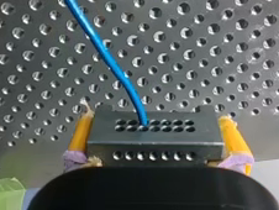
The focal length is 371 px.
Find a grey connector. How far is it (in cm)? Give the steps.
Position in the image: (153, 147)
Opposite edges: (85, 137), (221, 137)
Apparent span = 221 − 85 = 136 px
True span ≈ 4.1 cm
Depth = focal length × true span / apparent span = 371 × 4.1 / 136 = 11.2 cm
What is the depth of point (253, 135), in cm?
34.0
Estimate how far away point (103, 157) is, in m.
0.113
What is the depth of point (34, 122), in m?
0.325
